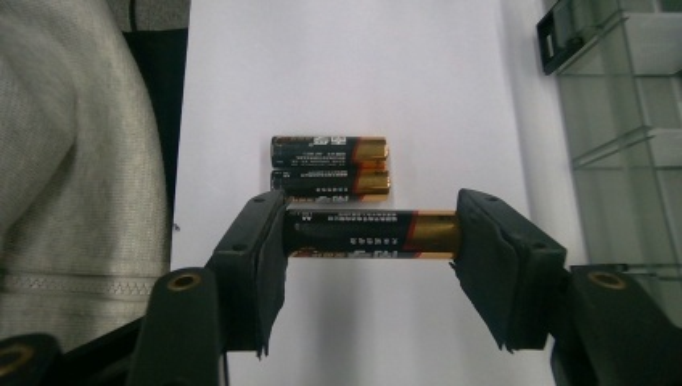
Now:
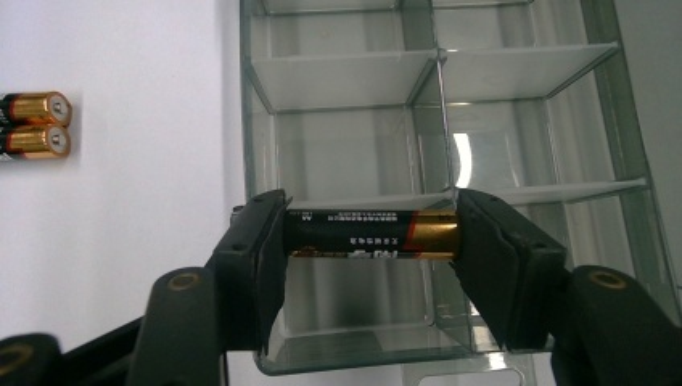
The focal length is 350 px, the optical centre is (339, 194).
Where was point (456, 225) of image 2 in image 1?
on the gripper
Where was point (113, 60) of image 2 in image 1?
[416, 108]
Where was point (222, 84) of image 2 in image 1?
[519, 138]
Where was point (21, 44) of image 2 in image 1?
[330, 88]
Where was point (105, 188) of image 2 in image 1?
hidden
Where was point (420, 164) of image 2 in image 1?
out of view
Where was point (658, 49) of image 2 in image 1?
out of view
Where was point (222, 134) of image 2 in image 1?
[525, 185]
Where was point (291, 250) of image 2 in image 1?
on the gripper
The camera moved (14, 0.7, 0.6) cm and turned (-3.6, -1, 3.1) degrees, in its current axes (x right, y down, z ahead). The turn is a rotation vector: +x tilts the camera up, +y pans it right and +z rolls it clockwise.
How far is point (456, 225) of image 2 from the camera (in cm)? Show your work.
Same point in image 1: it moves with the camera, so can't triangulate
Depth ≈ 8.6 cm
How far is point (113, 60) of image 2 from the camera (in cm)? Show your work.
Same point in image 1: (416, 108)
Lens distortion: small
Corrected for the turn = (416, 108) rotated by (3.6, 1, -3.1) degrees = (418, 80)
Disparity in x = 418 − 113 = 305 px
Pixels from centre = 418 − 339 = 79 px
Depth = (focal length × move right − pixels from centre × move ahead) / disparity = (350 × 14 − 79 × 0.6) / 305 = (4900 − 47.4) / 305 = 4852.6 / 305 = 15.9 cm
